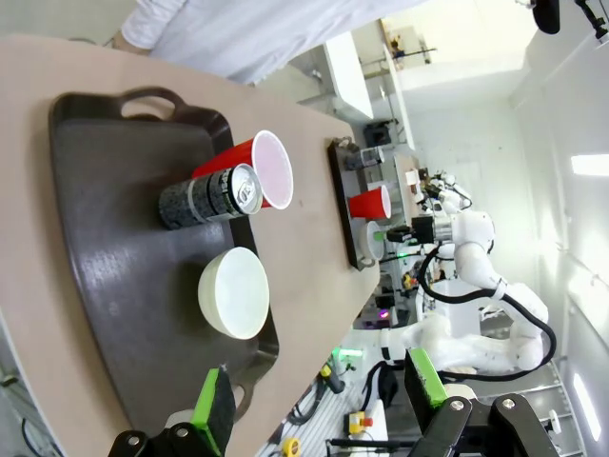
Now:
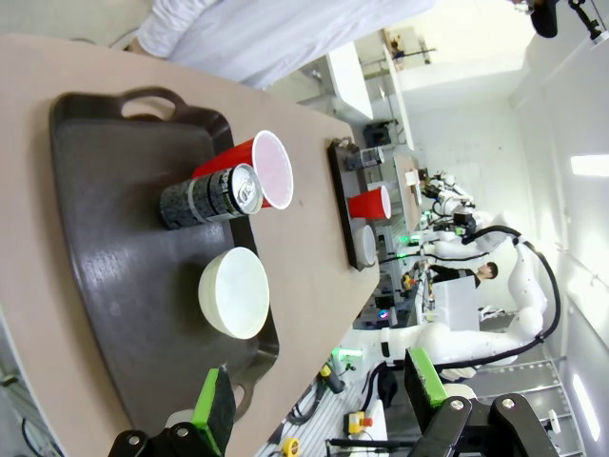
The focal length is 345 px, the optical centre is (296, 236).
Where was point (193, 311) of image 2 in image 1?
[193, 312]
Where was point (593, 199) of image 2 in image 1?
[593, 199]
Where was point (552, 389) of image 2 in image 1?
[552, 389]
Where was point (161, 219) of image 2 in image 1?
[160, 219]
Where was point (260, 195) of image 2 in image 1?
[259, 195]
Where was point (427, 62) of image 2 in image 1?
[427, 61]
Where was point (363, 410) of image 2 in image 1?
[364, 410]
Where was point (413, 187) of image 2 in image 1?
[413, 186]
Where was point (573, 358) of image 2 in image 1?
[573, 358]
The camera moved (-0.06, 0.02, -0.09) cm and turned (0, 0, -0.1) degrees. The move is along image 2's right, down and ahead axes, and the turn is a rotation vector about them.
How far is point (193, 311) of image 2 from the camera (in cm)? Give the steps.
Match in image 1: (193, 312)
Lens distortion: small
Without the rotation = (193, 312) rotated by (0, 0, 0.1) degrees = (193, 312)
Shift in y = 312 - 311 = 1 px, too small to triangulate
Depth by eye ≈ 41.7 cm
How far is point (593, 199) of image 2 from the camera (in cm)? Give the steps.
Match in image 1: (593, 199)
Lens distortion: too large to triangulate
Depth by eye ≈ 224.9 cm
